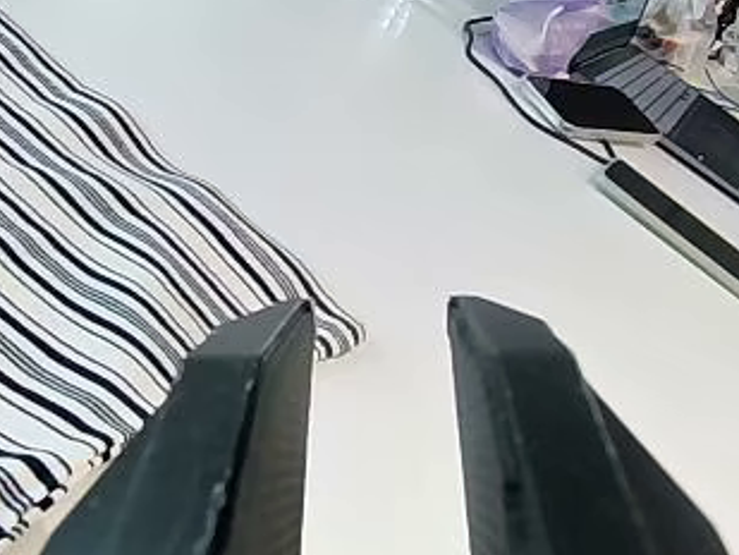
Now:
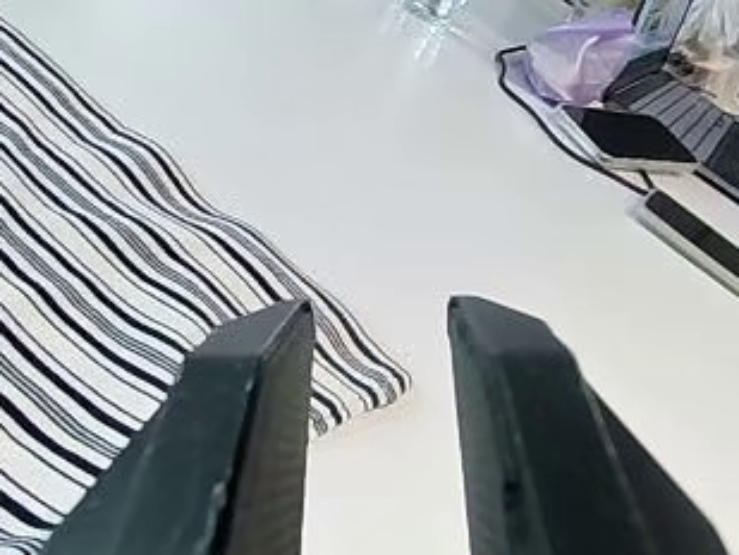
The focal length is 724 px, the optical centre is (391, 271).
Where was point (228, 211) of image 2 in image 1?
[187, 170]
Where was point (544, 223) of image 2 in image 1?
[503, 188]
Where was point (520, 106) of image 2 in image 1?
[486, 76]
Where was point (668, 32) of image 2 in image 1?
[636, 5]
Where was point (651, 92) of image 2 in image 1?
[618, 64]
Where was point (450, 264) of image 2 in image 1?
[411, 231]
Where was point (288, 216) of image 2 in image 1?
[248, 175]
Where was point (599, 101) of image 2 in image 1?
[564, 72]
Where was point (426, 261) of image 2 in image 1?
[388, 227]
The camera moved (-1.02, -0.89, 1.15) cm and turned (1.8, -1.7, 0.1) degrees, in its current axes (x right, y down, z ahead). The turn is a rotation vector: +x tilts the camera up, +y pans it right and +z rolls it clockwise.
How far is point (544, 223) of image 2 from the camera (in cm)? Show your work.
Match in image 1: (503, 188)
Lens distortion: small
With the camera's turn undone = (503, 188) rotated by (-1.8, 1.7, -0.1) degrees = (525, 210)
Disparity in x = 525 - 544 = -19 px
Pixels from centre = 525 - 391 = 134 px
Depth = (focal length · move right - pixels from centre · move ahead) / disparity = (724 · (-1.02) - 134 · 1.15) / (-19) = (-738.48 - 154.1) / (-19) = -892.58 / (-19) = 47.0 cm
